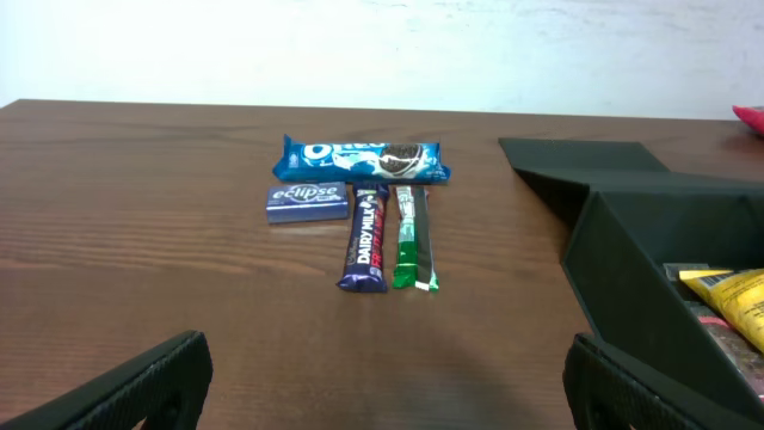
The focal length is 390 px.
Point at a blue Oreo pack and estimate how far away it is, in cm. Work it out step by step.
Pixel: (404, 163)
Edges: (282, 158), (443, 165)
Apparent size = sqrt((443 - 282)**2 + (165 - 158)**2) = 161 px
Real size ~ 17.3 cm
Distance from the camera = focal length * real size / apparent size = 390 * 17.3 / 161 = 41.9 cm
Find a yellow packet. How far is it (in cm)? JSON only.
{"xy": [731, 290], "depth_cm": 29.6}
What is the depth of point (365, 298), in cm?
31.3
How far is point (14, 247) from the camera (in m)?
0.346
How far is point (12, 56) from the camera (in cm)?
59.1
